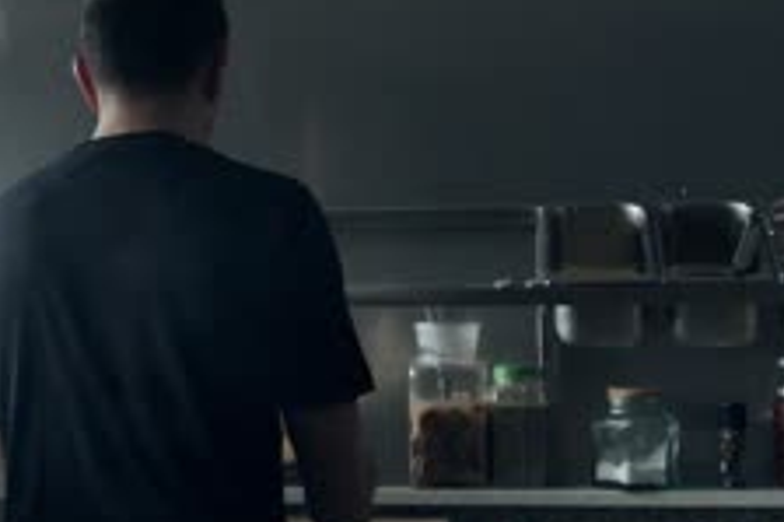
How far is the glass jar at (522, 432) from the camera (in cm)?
279.9
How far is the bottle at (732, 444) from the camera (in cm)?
277.5
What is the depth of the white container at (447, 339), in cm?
283.4
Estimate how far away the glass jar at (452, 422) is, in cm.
278.9
